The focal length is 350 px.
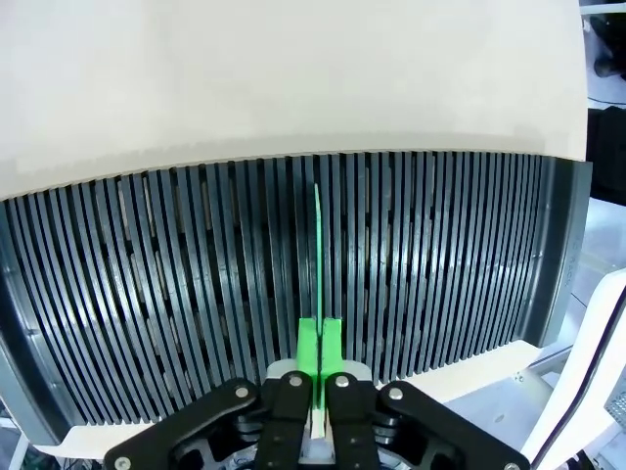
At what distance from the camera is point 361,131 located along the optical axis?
0.220m

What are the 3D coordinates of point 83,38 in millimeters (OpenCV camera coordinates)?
(-139, -125, 152)

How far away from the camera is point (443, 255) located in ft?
0.782

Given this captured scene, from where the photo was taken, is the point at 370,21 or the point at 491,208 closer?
the point at 370,21

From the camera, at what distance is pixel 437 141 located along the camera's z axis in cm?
23.6

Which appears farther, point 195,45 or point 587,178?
point 587,178

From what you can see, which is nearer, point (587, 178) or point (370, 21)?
point (370, 21)

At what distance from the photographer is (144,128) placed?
0.184m

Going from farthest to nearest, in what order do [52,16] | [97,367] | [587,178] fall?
[587,178] > [97,367] > [52,16]

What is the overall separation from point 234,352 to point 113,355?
0.086m

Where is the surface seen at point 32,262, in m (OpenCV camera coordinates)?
(-0.173, 0.011, 0.166)

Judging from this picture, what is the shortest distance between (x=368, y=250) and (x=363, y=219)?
22 millimetres

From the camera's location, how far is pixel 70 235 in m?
0.170

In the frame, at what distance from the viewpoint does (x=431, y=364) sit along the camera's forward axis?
10.90 inches

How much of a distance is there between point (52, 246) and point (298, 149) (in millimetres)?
165

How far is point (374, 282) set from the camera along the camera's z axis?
232mm

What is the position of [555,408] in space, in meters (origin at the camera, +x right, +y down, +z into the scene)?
(0.428, 0.291, 0.465)

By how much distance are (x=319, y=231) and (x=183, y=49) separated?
136 millimetres

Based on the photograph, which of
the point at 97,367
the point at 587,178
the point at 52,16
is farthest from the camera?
the point at 587,178

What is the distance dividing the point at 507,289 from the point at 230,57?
0.280m

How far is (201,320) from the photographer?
207 millimetres

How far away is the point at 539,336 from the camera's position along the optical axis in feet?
0.921

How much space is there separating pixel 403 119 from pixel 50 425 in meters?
0.338
